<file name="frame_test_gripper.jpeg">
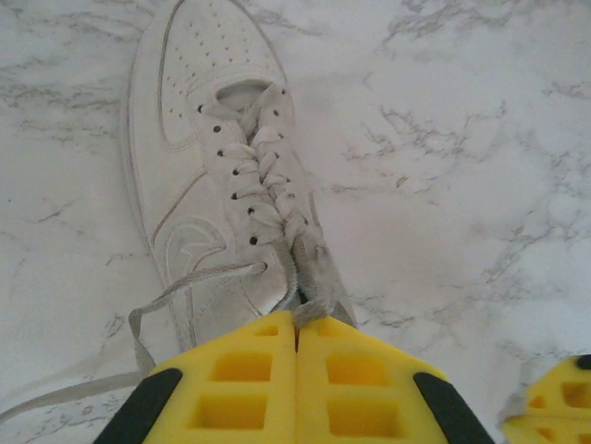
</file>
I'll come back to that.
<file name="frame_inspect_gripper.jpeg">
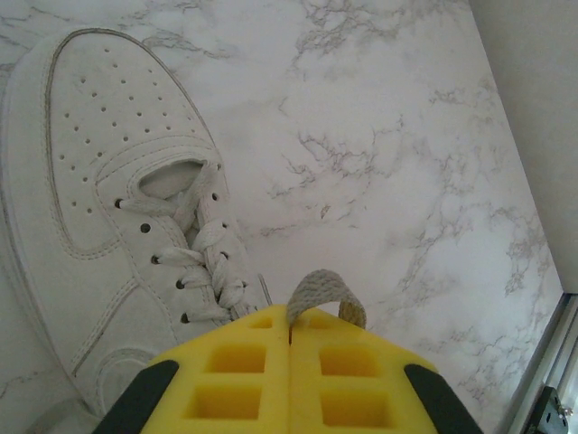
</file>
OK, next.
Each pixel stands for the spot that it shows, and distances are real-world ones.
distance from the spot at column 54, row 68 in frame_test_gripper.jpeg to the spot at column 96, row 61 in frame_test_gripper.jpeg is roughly 24 mm
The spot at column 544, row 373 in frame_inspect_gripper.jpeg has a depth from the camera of 476 mm.
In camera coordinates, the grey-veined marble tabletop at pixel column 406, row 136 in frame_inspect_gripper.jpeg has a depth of 366 mm.
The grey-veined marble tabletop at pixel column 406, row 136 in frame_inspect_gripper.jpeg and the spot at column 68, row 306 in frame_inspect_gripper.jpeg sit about 332 mm from each other.
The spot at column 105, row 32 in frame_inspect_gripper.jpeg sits 153 mm from the camera.
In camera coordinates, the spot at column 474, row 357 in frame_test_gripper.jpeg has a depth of 286 mm.
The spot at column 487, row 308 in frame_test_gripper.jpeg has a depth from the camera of 299 mm.
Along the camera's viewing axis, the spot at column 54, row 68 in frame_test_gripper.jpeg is 214 mm out.
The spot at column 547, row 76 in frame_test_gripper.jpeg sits 381 mm from the camera.
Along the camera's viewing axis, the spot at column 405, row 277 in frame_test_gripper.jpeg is 276 mm out.
